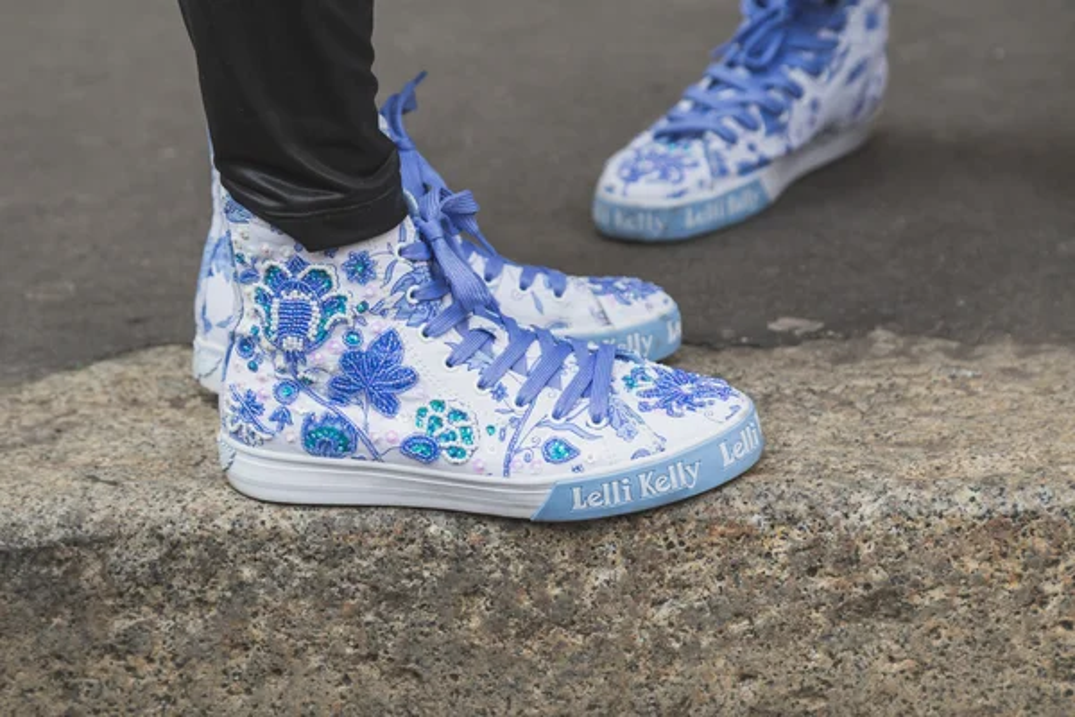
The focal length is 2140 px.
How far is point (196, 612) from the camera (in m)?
1.113
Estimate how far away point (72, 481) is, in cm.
113.3
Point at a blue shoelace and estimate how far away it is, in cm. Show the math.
Location: (484, 305)
Edges: (414, 217), (597, 423)
Span in the image = √((597 − 414)² + (423 − 217)²) = 276 px
Real span ≈ 13.8 cm
Distance = focal length × real span / span in the image = 2140 × 13.8 / 276 = 107.0 cm
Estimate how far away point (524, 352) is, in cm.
108.0
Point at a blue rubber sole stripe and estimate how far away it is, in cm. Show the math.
Location: (658, 477)
Edges: (531, 518), (764, 443)
Span in the image = √((764 − 531)² + (518 − 443)²) = 245 px
Real span ≈ 12.2 cm
Distance = focal length × real span / span in the image = 2140 × 12.2 / 245 = 106.6 cm
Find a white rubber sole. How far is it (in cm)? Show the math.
Location: (493, 492)
Edges: (230, 481), (756, 459)
Span in the image = √((756 − 230)² + (481 − 459)²) = 526 px
Real span ≈ 26.5 cm
Distance = focal length × real span / span in the image = 2140 × 26.5 / 526 = 107.8 cm
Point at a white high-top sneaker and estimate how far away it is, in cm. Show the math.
Location: (447, 389)
Edges: (237, 336), (748, 465)
Span in the image = √((748 − 237)² + (465 − 336)²) = 527 px
Real span ≈ 26.2 cm
Distance = focal length × real span / span in the image = 2140 × 26.2 / 527 = 106.4 cm
